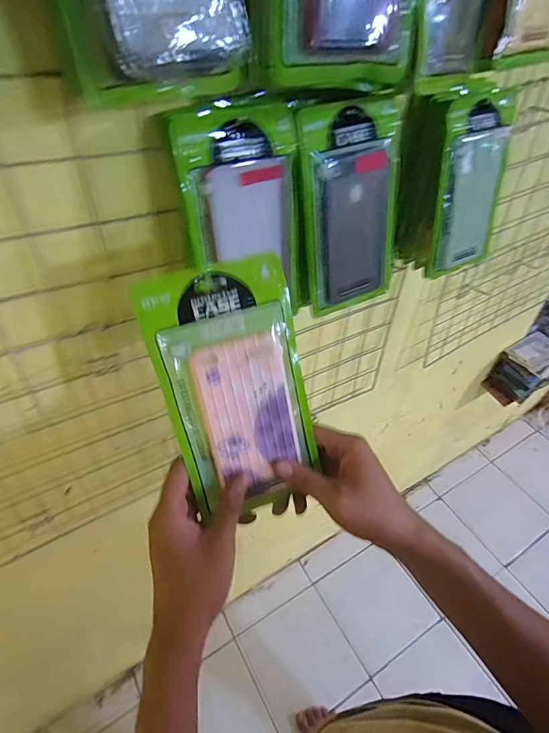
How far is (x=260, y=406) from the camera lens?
0.338 m

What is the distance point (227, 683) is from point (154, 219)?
129.7 cm

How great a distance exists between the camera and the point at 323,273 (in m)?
0.462

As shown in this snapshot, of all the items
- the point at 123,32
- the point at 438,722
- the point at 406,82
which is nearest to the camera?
the point at 123,32

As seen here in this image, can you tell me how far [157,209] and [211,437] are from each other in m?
0.235

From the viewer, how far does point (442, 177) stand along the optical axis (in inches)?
19.78

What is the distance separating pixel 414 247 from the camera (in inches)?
22.93

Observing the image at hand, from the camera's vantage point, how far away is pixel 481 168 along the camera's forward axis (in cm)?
51.6

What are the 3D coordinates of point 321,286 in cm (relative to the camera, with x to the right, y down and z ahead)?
(5.3, -9.1, 47.1)

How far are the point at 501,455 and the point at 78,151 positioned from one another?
5.974 feet

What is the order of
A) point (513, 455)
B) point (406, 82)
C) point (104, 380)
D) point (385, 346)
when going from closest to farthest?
point (406, 82) → point (104, 380) → point (385, 346) → point (513, 455)

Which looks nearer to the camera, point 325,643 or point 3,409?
point 3,409

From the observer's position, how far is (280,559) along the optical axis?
54.74 inches

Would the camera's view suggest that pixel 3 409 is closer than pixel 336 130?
No

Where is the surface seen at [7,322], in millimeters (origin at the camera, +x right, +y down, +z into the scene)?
(-262, -43, 409)

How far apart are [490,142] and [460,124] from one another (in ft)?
0.186

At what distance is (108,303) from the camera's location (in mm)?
443

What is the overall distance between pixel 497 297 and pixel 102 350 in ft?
2.710

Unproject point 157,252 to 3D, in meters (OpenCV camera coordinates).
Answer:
(-0.123, -0.119, 0.437)

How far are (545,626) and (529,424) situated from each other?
1.702 m

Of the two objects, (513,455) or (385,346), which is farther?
(513,455)

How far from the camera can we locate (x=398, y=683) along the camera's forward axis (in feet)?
3.884

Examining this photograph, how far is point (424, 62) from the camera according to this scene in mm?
331
